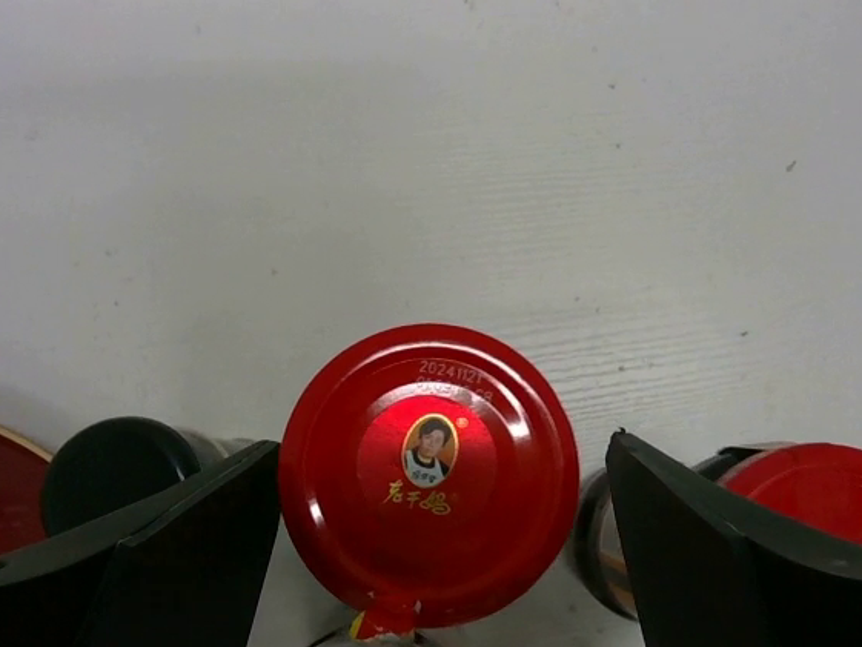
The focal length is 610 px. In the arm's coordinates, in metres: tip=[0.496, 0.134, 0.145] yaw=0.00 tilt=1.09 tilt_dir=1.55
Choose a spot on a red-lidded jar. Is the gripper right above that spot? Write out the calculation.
Red-lidded jar: at (429, 469)
Spot straight below the gripper: (444, 452)
Error right in the picture: about -0.003 m
Error up in the picture: about -0.006 m
Picture right, in the arm's axes = (cos(yaw), sin(yaw)) = (cos(0.00), sin(0.00)) = (1.000, 0.000)
Picture up, in the arm's axes = (-sin(yaw), cos(yaw)) = (0.000, 1.000)
Move = error right * picture right + error up * picture up = -0.003 * (1.000, 0.000) + (-0.006) * (0.000, 1.000) = (-0.003, -0.006) m
New position = tip + move = (0.496, 0.134) + (-0.003, -0.006) = (0.493, 0.128) m
Distance to move = sqrt((-0.003)^2 + (-0.006)^2) = 0.007 m
Lined up (within 0.02 m)? 0.007 < 0.02, so yes
